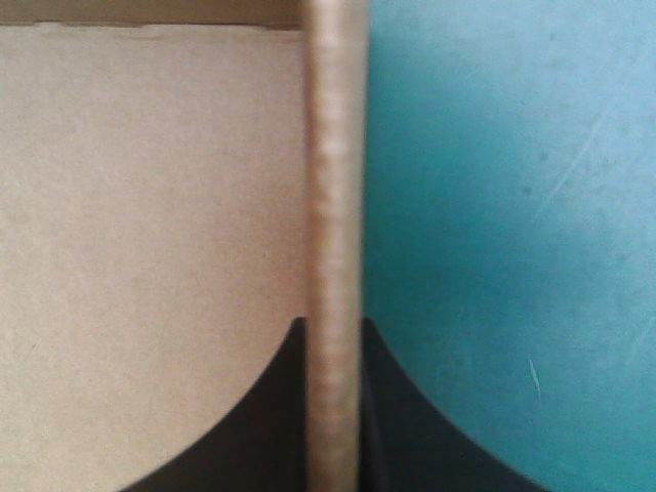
Input: Which one is farther, camera-wise: the spot at pixel x=90, y=423 or the spot at pixel x=581, y=304?
a. the spot at pixel x=90, y=423
b. the spot at pixel x=581, y=304
Output: a. the spot at pixel x=90, y=423
Input: What depth does the camera see the spot at pixel x=124, y=186 at?
a. 113 mm
b. 172 mm
Output: b. 172 mm
Input: What's the length of the vector from the spot at pixel x=124, y=186 to the spot at pixel x=90, y=423?
a. 60 mm
b. 94 mm
Output: b. 94 mm
Input: i need the depth for the spot at pixel x=390, y=176
a. 158 mm
b. 256 mm
Output: a. 158 mm
Input: From where this photo was taken, how far away is the spot at pixel x=613, y=341?
a. 241 mm
b. 385 mm
c. 151 mm
d. 614 mm
Output: c. 151 mm
Input: Is it more than 70 mm from the camera to the spot at pixel x=256, y=242?
a. Yes
b. No
Output: a. Yes
Input: camera to the spot at pixel x=483, y=218 distance pls
a. 282 mm
b. 153 mm
Output: b. 153 mm
